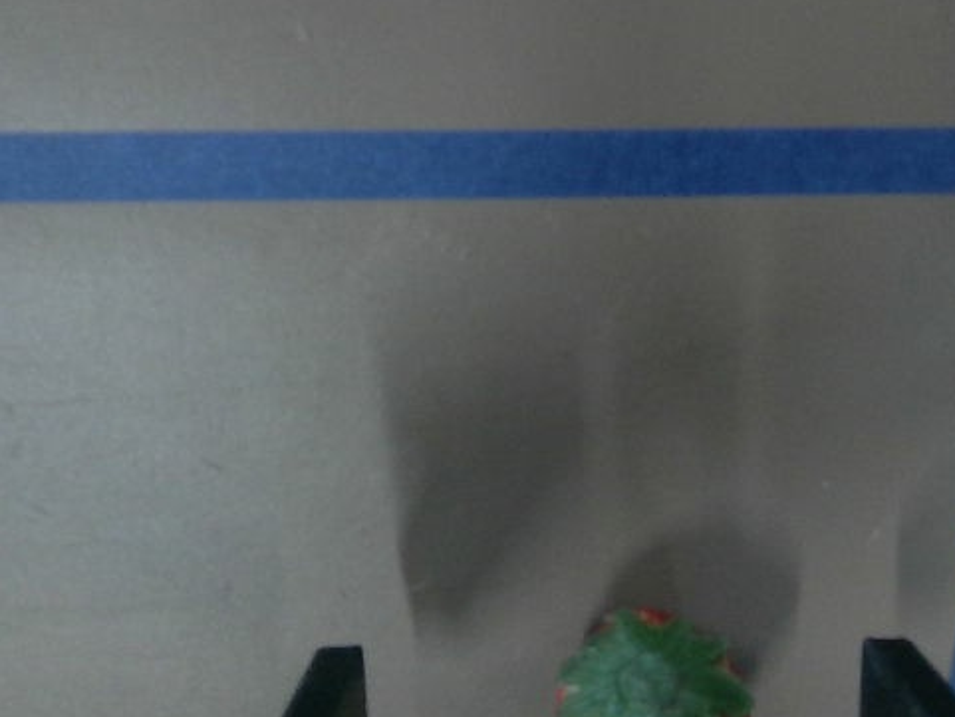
<question>How far left/right must the TCP travel to sit in line with the strawberry near 652,698? I need it in cm.</question>
<answer>0.6 centimeters to the right.</answer>
